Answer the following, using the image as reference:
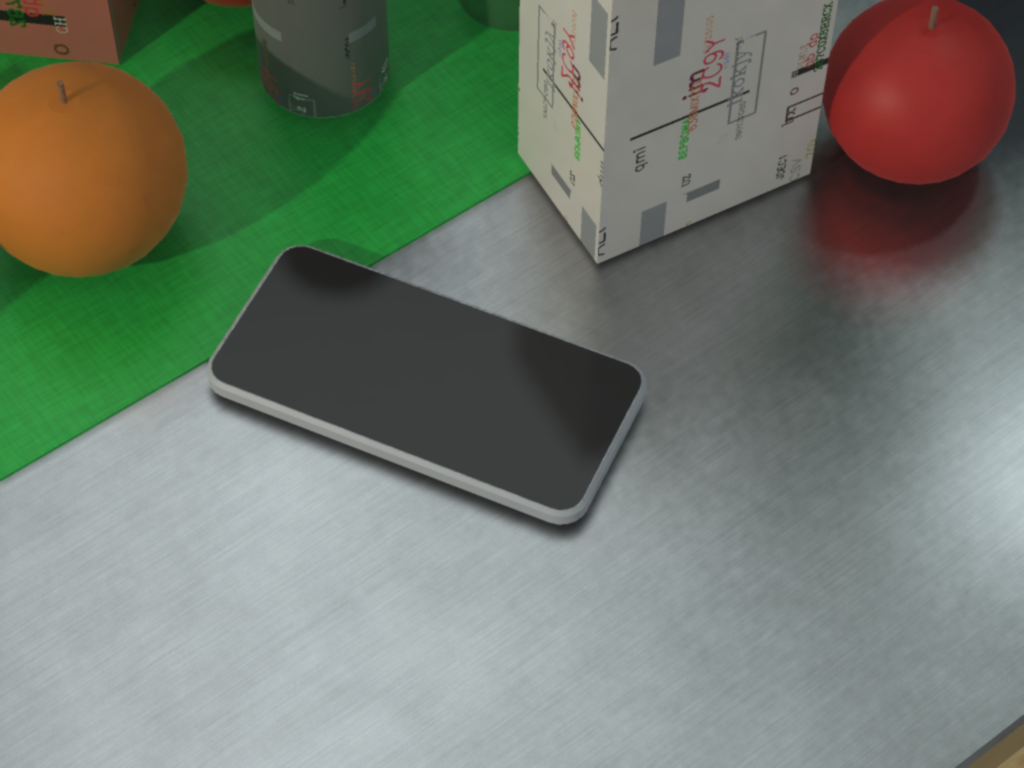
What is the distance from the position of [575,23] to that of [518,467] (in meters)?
0.16

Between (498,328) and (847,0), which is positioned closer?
(498,328)

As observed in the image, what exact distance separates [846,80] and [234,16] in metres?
0.26

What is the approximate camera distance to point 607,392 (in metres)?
0.89

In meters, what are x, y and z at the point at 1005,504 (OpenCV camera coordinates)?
(0.179, 0.044, 0.873)

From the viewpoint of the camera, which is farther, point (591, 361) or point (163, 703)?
point (591, 361)

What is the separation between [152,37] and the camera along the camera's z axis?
100.3 cm

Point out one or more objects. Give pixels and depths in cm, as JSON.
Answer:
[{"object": "phone", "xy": [429, 383], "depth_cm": 89.0}]

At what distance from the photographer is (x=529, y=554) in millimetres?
859

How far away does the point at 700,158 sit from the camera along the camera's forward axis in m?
0.91

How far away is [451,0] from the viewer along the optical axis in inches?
40.02

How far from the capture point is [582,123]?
88.8 cm

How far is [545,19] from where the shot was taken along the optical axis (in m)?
0.88

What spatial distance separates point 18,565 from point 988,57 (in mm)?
408

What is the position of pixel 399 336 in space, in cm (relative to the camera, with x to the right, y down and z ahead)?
(-4.2, -1.8, 90.3)

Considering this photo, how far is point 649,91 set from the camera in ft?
2.84

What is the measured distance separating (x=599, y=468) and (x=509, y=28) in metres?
0.23

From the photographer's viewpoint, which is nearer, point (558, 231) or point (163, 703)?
point (163, 703)
